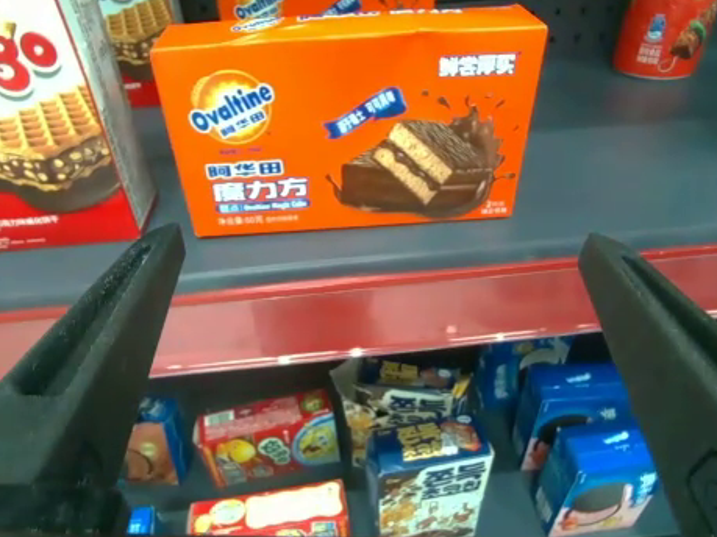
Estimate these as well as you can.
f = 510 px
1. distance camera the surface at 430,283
Approximately 25.2 centimetres.
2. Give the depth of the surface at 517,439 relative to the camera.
Approximately 61.2 centimetres.
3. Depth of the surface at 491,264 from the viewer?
Approximately 26.6 centimetres.
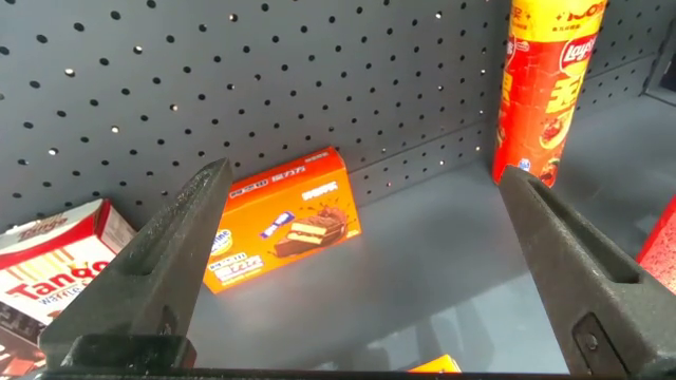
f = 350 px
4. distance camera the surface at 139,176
Approximately 30.6 centimetres.
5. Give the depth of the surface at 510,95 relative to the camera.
Approximately 31.8 centimetres.
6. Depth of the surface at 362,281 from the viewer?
Approximately 34.6 centimetres.
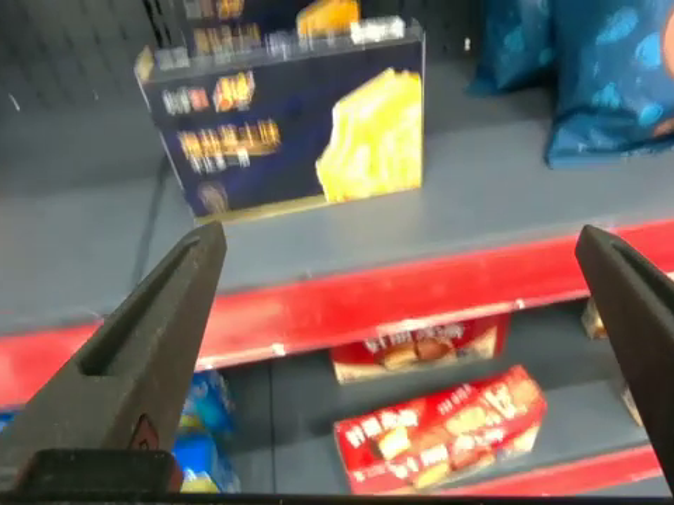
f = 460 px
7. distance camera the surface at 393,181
Approximately 33.3 centimetres.
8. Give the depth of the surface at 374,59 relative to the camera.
Approximately 27.5 centimetres.
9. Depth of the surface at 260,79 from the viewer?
Approximately 27.4 centimetres.
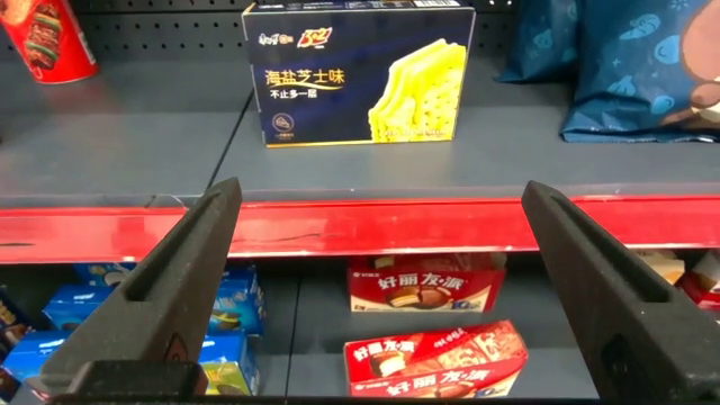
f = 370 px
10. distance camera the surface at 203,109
Approximately 38.8 centimetres.
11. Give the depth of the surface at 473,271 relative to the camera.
Approximately 60.8 centimetres.
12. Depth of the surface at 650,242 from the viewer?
Approximately 28.7 centimetres.
